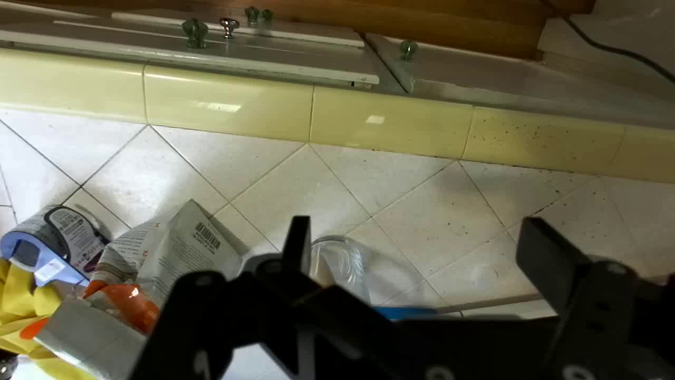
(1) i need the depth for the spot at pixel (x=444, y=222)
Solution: 43.5 cm
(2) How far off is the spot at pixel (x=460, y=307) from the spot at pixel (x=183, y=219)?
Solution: 34.8 cm
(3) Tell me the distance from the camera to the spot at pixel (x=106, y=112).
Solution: 36.7 cm
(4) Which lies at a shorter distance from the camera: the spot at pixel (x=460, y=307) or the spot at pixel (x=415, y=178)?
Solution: the spot at pixel (x=415, y=178)
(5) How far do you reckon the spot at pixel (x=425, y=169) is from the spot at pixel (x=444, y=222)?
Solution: 7.1 cm
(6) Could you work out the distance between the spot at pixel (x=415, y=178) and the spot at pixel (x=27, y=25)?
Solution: 41.0 cm
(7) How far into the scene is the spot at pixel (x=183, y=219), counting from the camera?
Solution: 38.7 cm
